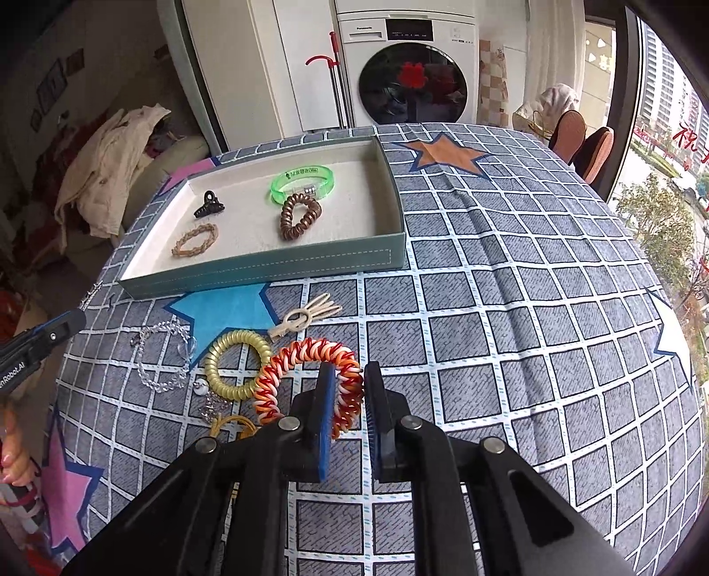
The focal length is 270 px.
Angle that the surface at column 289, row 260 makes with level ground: 87°
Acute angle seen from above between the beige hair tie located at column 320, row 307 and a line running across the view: 33°
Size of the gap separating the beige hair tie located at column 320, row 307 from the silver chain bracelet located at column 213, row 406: 53mm
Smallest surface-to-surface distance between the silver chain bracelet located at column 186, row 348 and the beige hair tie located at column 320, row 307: 71mm
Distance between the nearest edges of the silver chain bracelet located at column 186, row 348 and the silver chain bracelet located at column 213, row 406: 25mm
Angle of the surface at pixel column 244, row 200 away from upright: 90°
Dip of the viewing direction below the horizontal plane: 51°
